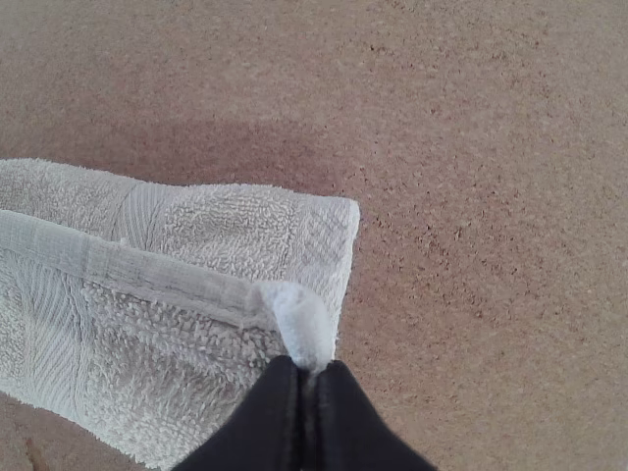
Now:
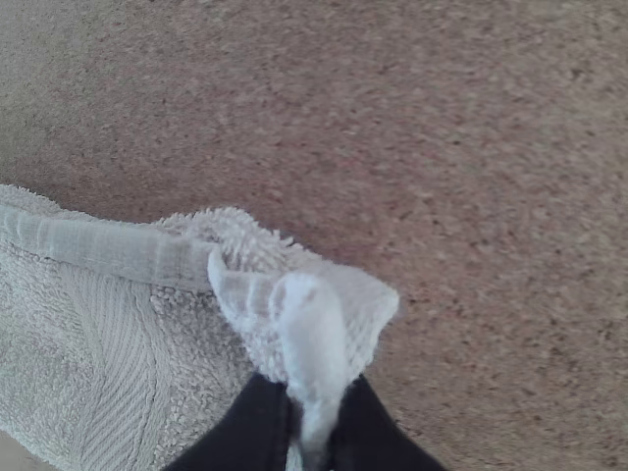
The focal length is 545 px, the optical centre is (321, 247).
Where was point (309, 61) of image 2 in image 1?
[306, 103]
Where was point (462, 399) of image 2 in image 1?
[381, 274]
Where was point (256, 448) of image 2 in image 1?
on the gripper
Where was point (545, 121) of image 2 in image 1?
[420, 133]
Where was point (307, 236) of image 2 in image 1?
[297, 188]
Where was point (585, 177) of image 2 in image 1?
[440, 158]
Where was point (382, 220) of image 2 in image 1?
[338, 179]
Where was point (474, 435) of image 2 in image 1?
[389, 297]
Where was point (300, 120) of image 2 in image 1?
[299, 130]
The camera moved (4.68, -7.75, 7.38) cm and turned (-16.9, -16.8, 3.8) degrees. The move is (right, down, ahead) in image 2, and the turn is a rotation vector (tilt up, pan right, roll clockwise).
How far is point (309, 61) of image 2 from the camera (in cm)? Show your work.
In image 1: (306, 103)
Lens distortion: too large to triangulate
Estimated depth ≈ 9.8 cm
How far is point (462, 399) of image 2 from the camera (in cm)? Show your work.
In image 1: (381, 274)
Lens distortion: too large to triangulate
Estimated depth ≈ 9.8 cm
